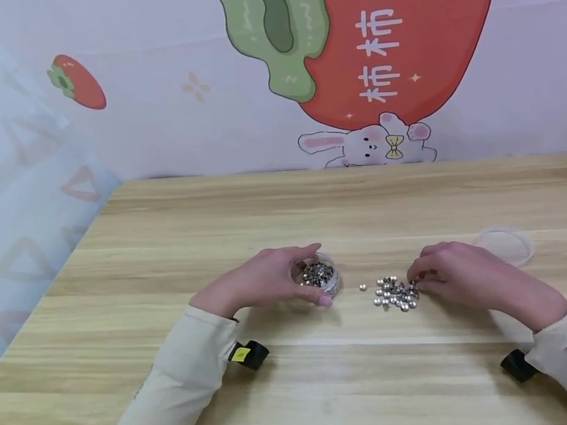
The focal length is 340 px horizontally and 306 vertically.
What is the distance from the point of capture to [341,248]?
487mm

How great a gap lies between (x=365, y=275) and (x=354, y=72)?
32.5 centimetres

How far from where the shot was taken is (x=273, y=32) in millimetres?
458

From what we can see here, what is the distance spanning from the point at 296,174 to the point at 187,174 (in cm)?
21.2

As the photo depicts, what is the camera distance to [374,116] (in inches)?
20.96

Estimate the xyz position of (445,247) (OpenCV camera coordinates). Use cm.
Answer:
(18.0, 4.4, 35.1)

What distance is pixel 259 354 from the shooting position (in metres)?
0.37

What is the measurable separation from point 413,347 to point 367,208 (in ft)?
0.80

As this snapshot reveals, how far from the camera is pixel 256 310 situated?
0.44 meters

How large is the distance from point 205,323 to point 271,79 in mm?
386

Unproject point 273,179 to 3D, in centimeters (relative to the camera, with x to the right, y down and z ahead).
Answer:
(-1.7, -6.7, 63.2)

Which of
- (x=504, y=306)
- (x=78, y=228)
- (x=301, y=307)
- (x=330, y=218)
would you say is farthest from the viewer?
(x=78, y=228)

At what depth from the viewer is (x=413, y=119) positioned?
1.718ft

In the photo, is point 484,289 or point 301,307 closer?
point 484,289

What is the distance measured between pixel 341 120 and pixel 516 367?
1.454 ft

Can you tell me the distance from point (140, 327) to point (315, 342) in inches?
9.38

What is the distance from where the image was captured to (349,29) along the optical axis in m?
0.45

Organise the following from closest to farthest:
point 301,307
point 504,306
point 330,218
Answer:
point 504,306 → point 301,307 → point 330,218

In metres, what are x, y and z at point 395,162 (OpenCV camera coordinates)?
(0.202, -0.101, 0.591)

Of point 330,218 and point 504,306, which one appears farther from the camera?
point 330,218

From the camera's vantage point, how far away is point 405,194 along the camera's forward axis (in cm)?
52.9

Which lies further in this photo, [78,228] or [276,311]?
[78,228]

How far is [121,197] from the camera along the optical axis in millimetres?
678
